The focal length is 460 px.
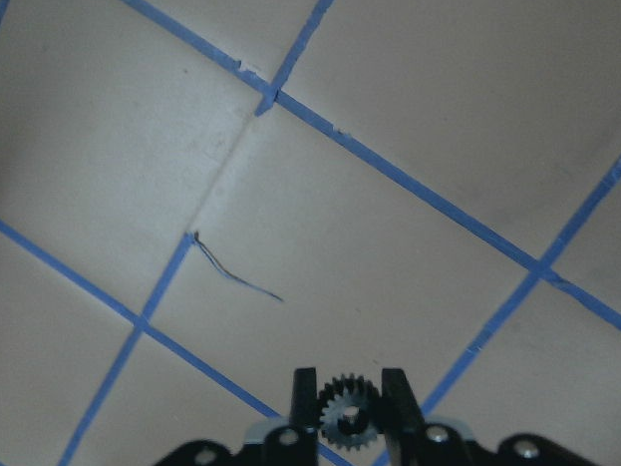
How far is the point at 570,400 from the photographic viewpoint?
1.214 ft

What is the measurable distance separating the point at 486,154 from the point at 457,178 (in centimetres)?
2.7

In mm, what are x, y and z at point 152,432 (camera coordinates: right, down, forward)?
(-155, 195, 454)

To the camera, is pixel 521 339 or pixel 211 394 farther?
pixel 211 394

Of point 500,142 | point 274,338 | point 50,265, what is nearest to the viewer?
point 500,142

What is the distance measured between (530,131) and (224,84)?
0.237 meters

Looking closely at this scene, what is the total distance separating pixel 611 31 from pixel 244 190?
29.1cm

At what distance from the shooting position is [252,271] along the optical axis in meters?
0.401

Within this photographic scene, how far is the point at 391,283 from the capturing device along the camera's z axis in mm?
379

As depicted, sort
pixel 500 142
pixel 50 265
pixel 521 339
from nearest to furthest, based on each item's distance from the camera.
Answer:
pixel 500 142 → pixel 521 339 → pixel 50 265

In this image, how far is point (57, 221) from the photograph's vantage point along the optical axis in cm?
42.8

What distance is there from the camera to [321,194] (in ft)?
1.232

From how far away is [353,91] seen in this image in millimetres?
355

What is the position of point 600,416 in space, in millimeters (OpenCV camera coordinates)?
(233, 147, 368)

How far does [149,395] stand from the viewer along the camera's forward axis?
446 millimetres

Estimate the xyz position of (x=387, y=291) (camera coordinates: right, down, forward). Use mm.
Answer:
(63, 48, 381)

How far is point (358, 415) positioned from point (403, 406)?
2.0 centimetres

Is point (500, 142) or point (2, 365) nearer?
point (500, 142)

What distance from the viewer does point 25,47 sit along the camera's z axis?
40.0cm

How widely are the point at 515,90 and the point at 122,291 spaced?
37.1 centimetres

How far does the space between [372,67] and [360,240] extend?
0.441 feet

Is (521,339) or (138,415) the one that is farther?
(138,415)

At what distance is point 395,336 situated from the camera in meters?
0.388
